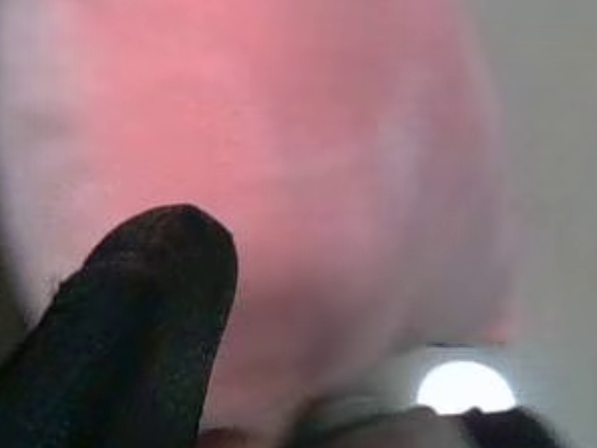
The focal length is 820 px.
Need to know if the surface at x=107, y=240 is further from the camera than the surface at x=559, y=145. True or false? False
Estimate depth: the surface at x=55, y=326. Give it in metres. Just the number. 0.075
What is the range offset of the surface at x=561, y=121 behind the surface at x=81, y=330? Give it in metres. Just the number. 0.441
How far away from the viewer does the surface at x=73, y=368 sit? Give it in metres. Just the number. 0.069
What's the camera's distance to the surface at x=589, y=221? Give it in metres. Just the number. 0.500
